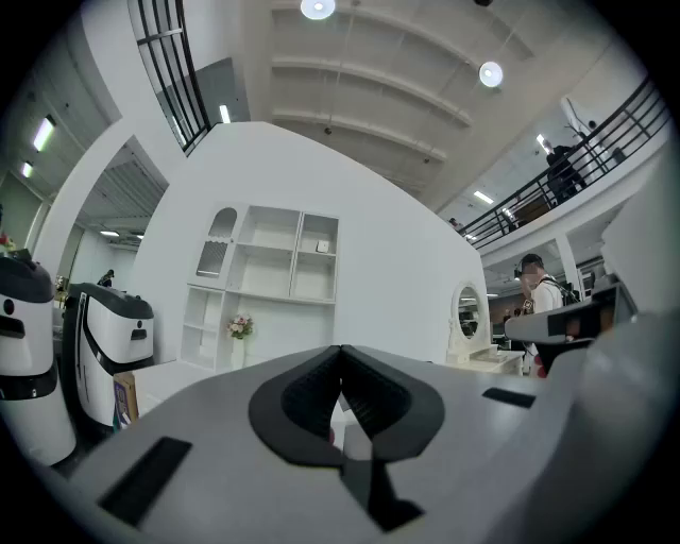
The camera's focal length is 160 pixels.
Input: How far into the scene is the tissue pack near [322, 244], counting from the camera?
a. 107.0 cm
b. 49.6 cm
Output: a
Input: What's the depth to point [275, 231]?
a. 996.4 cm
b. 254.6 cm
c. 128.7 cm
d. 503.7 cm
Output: c
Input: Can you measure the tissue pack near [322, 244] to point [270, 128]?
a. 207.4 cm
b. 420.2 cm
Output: a
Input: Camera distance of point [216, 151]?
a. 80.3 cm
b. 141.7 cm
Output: b
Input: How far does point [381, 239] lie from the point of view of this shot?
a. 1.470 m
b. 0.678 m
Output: a
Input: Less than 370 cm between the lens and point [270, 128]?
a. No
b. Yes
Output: b
